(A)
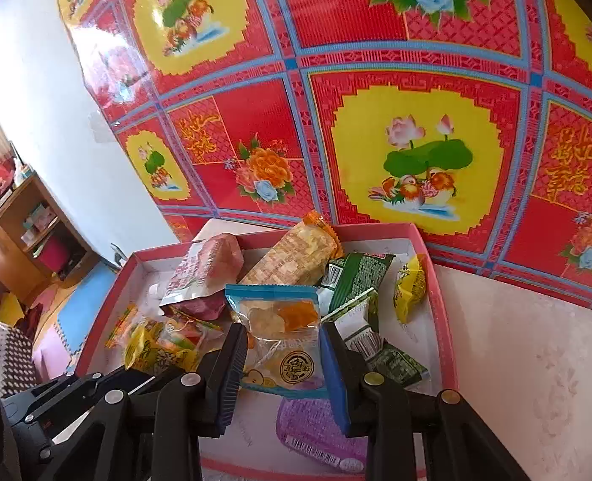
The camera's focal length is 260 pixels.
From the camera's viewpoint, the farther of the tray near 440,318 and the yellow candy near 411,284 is the yellow candy.
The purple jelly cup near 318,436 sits 10.0 cm from the camera.
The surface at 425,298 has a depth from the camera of 16.0 cm.
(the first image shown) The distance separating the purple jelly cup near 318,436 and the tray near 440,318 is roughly 9.5 cm.
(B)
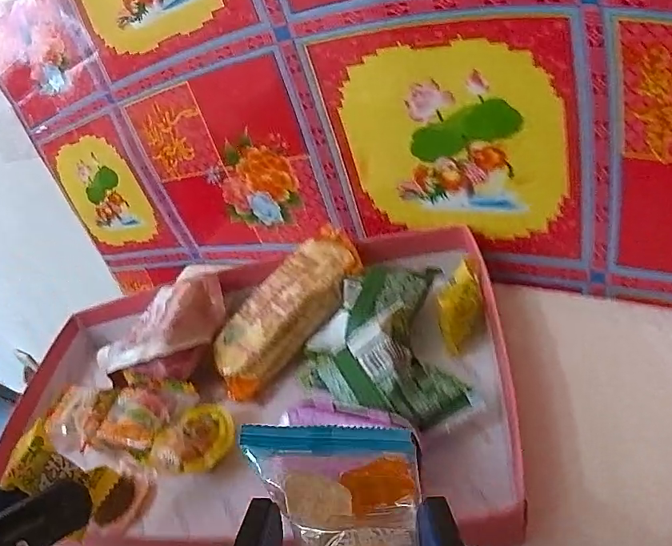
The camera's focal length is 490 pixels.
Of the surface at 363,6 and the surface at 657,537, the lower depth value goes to the surface at 657,537.
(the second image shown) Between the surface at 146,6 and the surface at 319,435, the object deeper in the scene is the surface at 146,6.
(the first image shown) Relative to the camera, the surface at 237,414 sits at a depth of 13.7 cm.
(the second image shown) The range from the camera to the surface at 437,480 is 17.7 cm.
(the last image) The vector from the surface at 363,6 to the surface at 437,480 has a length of 21.2 cm.
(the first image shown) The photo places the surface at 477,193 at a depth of 13.9 cm.
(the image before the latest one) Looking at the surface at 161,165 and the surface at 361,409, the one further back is the surface at 161,165.
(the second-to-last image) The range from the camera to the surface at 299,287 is 12.8 cm.
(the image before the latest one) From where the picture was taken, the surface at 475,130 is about 11.4 cm away.
